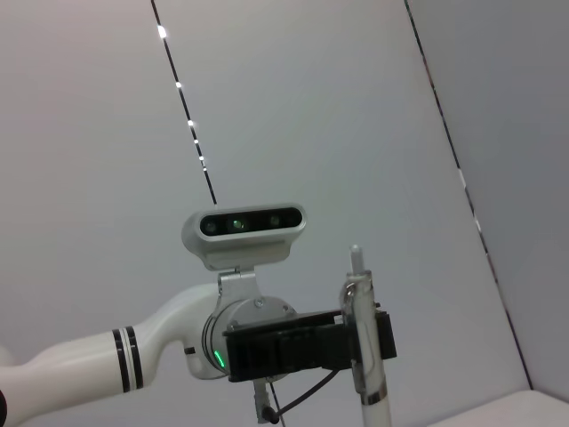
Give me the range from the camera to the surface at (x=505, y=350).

~88.9cm

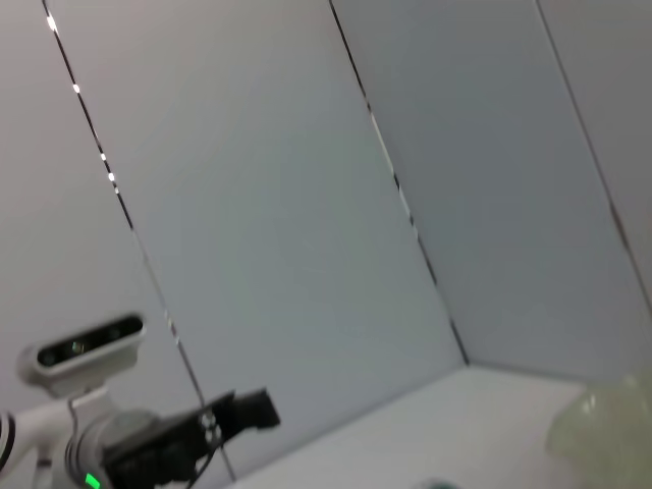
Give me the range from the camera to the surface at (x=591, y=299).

~68.2cm

